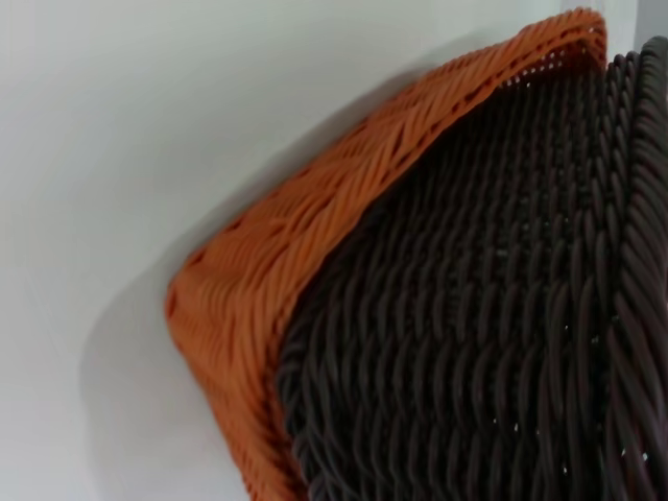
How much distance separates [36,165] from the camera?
0.216 m

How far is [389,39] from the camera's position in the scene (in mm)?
345

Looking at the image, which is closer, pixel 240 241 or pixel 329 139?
pixel 240 241

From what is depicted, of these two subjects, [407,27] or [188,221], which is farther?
[407,27]

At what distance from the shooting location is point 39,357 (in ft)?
0.761

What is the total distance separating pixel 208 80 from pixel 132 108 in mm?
37

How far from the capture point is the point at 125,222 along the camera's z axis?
0.810ft

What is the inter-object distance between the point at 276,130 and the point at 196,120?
0.045 meters

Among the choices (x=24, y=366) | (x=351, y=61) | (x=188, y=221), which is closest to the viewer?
(x=24, y=366)

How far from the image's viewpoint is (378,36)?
33.7 centimetres

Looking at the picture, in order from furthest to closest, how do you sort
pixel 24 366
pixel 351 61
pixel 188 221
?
pixel 351 61, pixel 188 221, pixel 24 366

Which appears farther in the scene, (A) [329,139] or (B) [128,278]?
(A) [329,139]

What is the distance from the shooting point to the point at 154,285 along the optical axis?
0.863ft

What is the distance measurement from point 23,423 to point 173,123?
0.412 ft

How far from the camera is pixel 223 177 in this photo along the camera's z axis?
0.278m

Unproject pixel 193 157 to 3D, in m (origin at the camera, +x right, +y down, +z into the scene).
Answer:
(-0.061, -0.040, 0.264)

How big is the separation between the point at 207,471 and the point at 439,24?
0.918 feet

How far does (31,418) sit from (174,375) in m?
0.062

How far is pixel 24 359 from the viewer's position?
0.228 meters

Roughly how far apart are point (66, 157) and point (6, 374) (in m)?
0.079

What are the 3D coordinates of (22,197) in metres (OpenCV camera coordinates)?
(-0.107, -0.018, 0.215)

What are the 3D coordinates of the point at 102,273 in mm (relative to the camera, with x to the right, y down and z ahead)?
(-91, 8, 244)

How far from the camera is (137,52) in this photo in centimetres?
23.5
